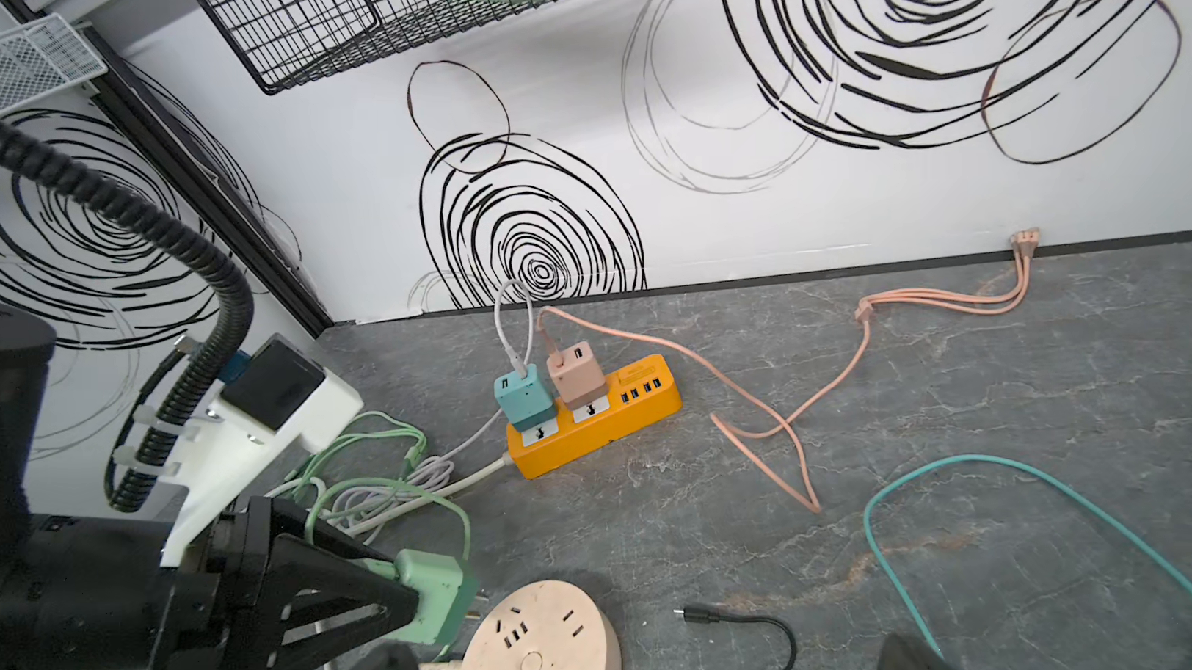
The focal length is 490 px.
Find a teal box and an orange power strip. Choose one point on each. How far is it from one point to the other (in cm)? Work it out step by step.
Teal box: pixel (522, 395), depth ≈ 42.1 cm
Orange power strip: pixel (640, 401), depth ≈ 43.1 cm
Gap in the image plane ≈ 10.0 cm
Depth gap = 43.1 - 42.1 = 1.0 cm
Total distance = √(gap in the image plane² + depth gap²) = √(10.0² + 1.0²) = 10.0 cm
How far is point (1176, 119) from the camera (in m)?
0.393
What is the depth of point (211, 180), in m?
0.680
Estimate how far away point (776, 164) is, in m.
0.497
